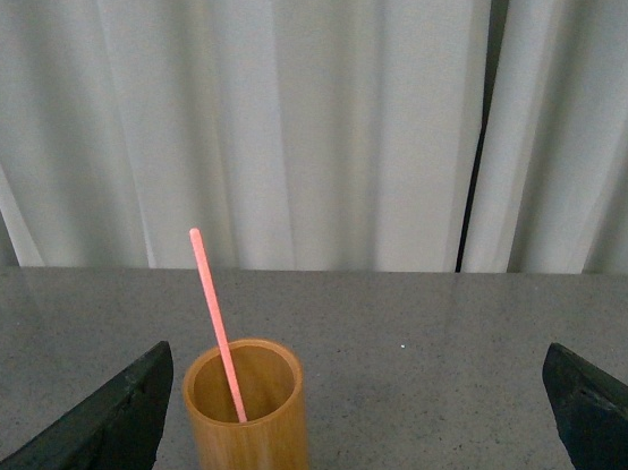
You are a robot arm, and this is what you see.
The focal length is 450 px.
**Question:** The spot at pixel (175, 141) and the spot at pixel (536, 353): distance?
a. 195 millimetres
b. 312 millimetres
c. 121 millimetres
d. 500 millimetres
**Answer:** d

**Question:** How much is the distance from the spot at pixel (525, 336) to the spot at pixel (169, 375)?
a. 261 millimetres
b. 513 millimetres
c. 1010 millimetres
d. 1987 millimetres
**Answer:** b

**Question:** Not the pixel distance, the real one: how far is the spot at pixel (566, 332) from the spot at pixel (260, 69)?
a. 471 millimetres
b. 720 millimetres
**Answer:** a

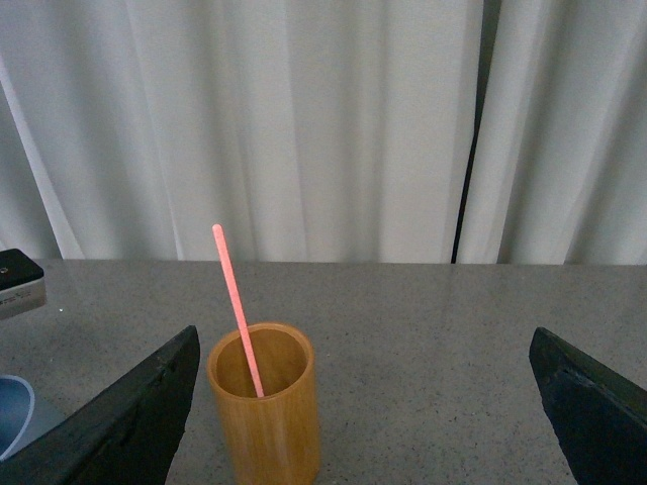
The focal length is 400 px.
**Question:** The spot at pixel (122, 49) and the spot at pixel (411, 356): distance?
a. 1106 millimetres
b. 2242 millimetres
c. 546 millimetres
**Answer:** c

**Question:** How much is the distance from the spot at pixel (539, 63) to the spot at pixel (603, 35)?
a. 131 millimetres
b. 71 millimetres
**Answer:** b

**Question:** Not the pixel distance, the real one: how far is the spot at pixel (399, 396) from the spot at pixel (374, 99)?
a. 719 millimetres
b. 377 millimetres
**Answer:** b

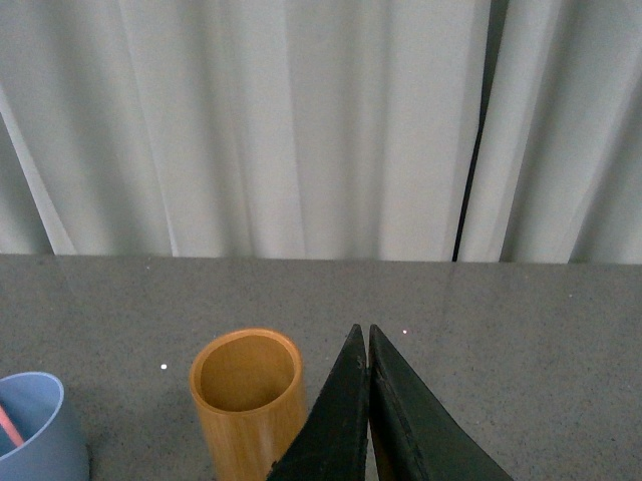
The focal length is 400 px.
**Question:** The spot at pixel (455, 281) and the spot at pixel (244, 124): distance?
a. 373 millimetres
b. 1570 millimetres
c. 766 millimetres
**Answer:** a

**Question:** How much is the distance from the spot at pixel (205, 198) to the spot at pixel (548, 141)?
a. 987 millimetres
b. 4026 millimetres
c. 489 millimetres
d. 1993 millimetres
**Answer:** c

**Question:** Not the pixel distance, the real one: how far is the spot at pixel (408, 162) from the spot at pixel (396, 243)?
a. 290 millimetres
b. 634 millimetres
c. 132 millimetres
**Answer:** c

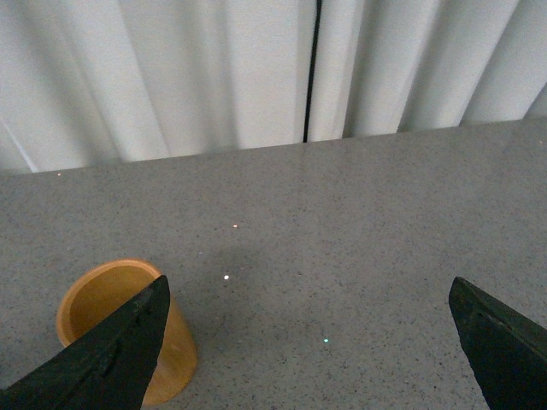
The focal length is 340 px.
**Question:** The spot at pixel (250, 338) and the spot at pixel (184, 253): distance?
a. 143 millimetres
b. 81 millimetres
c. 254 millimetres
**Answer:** a

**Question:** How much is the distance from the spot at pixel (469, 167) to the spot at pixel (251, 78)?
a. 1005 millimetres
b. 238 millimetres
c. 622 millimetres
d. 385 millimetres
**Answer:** d

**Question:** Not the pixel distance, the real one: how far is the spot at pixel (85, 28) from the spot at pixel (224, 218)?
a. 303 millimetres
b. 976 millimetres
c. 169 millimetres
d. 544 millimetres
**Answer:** a

